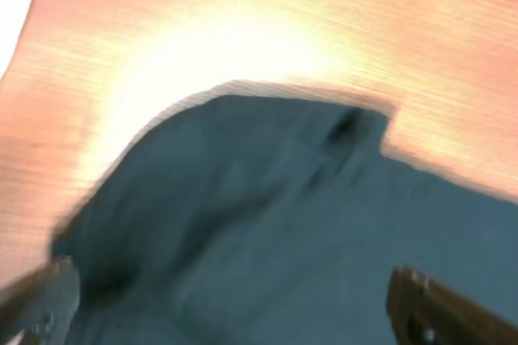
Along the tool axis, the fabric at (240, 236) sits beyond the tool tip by 0.146 metres.
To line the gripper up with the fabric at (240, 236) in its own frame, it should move 0.004 metres right and 0.105 metres down.
